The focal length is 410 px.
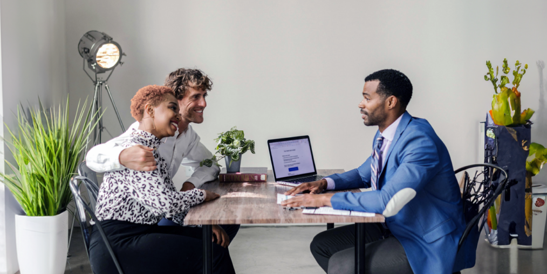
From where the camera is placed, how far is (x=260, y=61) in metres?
3.87

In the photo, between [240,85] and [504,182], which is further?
[240,85]

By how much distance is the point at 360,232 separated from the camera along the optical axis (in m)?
1.61

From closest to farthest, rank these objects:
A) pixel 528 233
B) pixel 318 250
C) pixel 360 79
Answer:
pixel 318 250
pixel 528 233
pixel 360 79

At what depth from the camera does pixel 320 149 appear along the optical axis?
13.1 ft

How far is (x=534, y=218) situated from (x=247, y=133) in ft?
8.50

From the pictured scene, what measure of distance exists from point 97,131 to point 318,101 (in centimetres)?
208

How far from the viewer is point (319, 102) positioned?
3929 mm

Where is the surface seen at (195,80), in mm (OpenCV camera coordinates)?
(-454, -330, 2362)

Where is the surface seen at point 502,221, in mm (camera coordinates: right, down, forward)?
(1862, 684, 3293)

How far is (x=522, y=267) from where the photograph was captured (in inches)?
118

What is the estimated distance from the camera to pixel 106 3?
371cm

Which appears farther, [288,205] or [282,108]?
[282,108]

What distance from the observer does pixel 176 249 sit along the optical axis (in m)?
1.66

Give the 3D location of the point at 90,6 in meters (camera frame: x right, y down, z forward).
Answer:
(-1.67, -1.19, 3.70)

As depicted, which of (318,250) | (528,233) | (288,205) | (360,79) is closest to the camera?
(288,205)

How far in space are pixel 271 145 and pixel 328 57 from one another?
1.79m

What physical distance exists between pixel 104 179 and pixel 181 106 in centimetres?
80

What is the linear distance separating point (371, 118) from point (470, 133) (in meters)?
2.47

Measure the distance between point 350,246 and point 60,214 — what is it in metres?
1.85

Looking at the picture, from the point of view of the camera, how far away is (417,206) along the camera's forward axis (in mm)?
1726

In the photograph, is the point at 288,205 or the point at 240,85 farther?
the point at 240,85

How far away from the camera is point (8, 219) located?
8.66 ft
